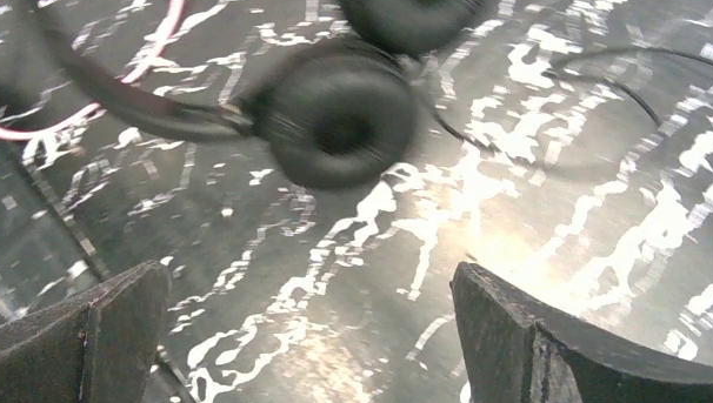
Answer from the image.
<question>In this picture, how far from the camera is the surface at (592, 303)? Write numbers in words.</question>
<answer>thirteen inches</answer>
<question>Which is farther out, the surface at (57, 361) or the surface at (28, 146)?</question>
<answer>the surface at (28, 146)</answer>
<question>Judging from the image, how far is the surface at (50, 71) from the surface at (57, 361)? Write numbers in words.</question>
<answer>fifteen inches</answer>
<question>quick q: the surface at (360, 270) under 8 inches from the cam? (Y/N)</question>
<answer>N</answer>
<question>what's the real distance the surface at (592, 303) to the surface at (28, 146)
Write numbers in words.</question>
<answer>seventeen inches</answer>
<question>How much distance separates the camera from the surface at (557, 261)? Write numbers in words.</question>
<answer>thirteen inches</answer>
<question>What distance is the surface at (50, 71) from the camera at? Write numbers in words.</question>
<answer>fifteen inches</answer>
